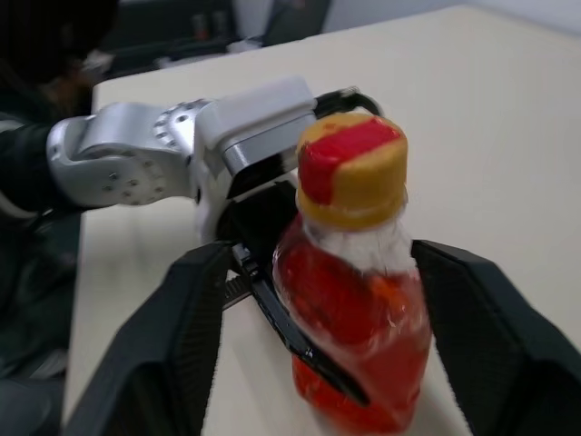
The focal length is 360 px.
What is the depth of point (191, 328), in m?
0.07
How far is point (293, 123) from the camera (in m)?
0.14
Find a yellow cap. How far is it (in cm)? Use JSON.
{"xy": [351, 153], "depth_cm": 8.5}
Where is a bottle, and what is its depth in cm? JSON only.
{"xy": [361, 318], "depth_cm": 11.3}
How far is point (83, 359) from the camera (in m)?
0.26
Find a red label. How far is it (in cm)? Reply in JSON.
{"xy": [321, 156], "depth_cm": 8.7}
